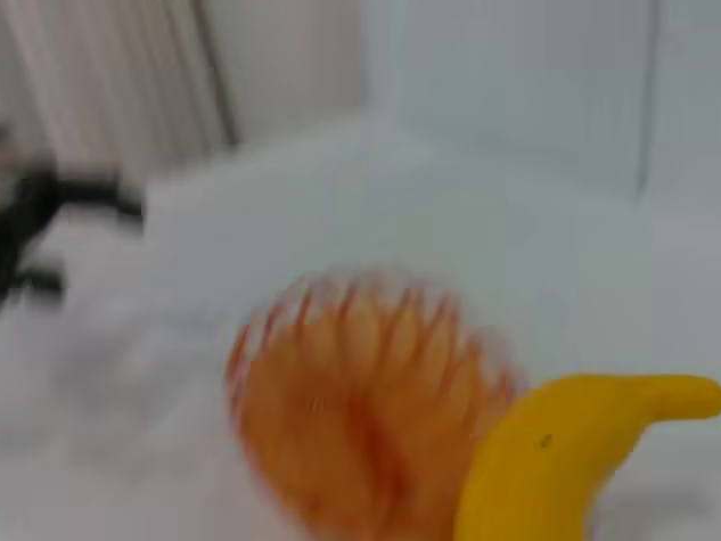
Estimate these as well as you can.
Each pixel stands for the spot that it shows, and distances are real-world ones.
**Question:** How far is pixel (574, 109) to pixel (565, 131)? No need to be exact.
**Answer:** It's about 2 cm.

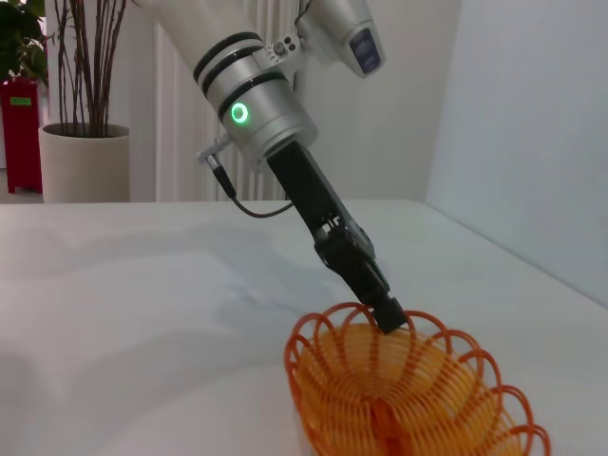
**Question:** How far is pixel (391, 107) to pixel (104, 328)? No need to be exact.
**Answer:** It's about 76 cm.

